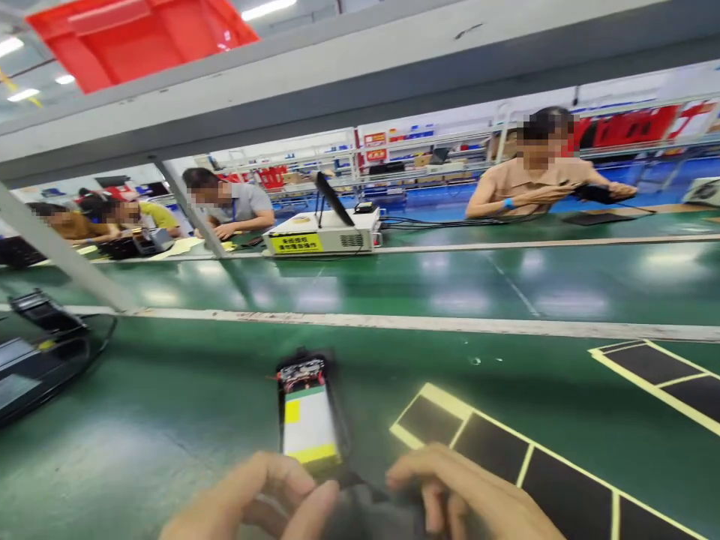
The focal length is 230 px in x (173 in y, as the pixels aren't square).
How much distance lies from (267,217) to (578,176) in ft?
5.362

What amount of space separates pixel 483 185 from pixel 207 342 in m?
1.433

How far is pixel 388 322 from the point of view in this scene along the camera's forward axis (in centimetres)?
50.9

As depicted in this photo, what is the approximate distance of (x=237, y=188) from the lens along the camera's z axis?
1416 mm

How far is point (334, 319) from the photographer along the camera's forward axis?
0.527 metres

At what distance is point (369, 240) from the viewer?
85.0 cm

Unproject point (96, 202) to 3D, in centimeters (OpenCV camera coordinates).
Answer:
(-183.9, -62.8, 144.3)

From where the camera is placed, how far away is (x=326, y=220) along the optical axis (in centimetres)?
92.6

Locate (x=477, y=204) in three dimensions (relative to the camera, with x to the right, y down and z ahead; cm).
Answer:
(58.3, -43.8, 124.9)

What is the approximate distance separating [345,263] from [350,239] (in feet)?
0.480

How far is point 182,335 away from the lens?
0.504 m

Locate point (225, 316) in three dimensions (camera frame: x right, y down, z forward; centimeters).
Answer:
(-35.4, 16.1, 57.9)

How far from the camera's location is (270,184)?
4.685 metres

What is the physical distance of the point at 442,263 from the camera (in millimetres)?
5728

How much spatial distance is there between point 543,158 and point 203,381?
1481 mm

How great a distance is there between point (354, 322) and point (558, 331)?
37.1 cm

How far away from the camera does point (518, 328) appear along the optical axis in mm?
476
